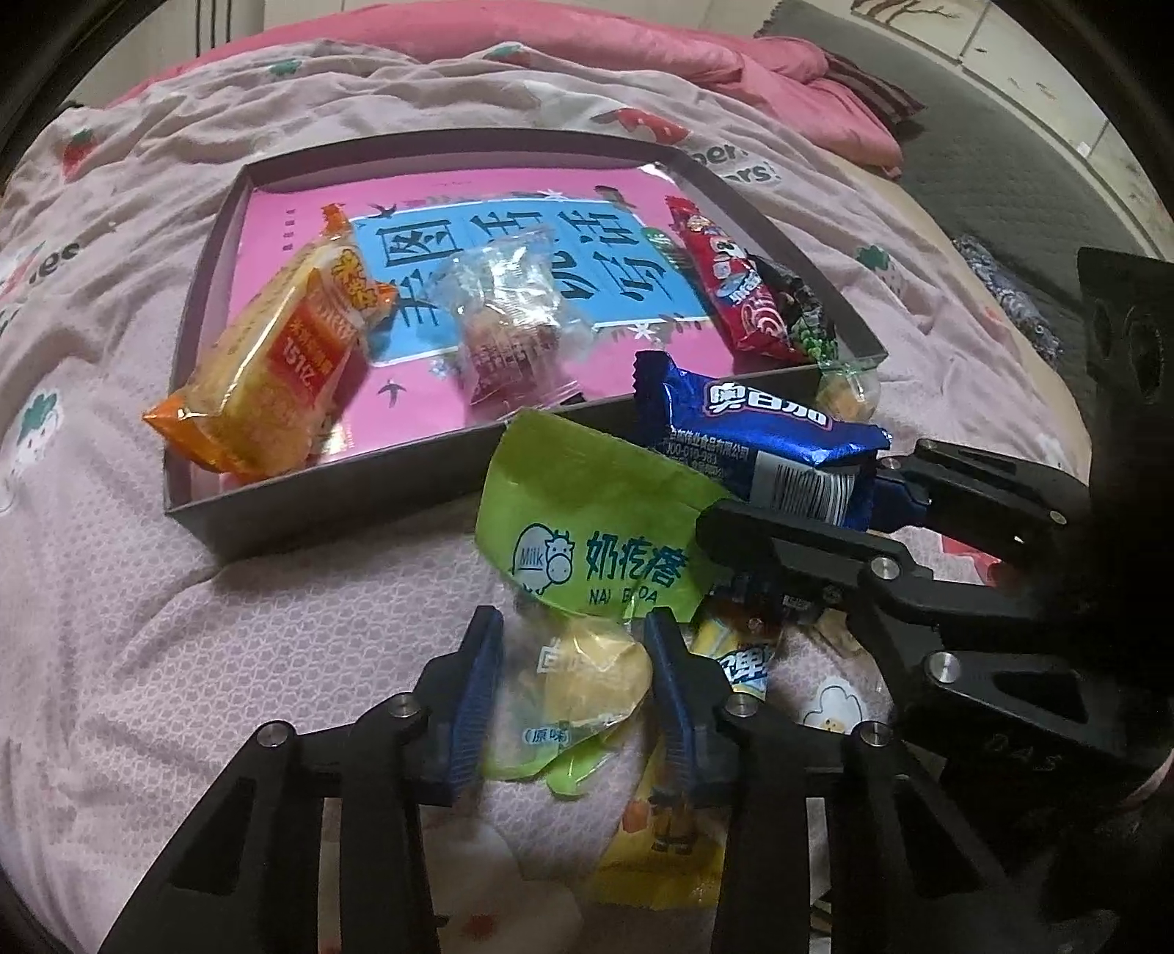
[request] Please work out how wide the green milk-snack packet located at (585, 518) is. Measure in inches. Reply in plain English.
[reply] For the green milk-snack packet located at (585, 518), the width is 1.5 in.
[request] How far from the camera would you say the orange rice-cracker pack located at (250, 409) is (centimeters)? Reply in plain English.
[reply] Relative to the camera, the orange rice-cracker pack located at (250, 409) sits at a depth of 9.1 cm.
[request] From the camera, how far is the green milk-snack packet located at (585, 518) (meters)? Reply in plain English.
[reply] The green milk-snack packet located at (585, 518) is at a depth of 0.096 m.
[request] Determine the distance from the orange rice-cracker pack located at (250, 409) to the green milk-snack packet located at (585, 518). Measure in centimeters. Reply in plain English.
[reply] From the orange rice-cracker pack located at (250, 409) to the green milk-snack packet located at (585, 518) it is 8.8 cm.
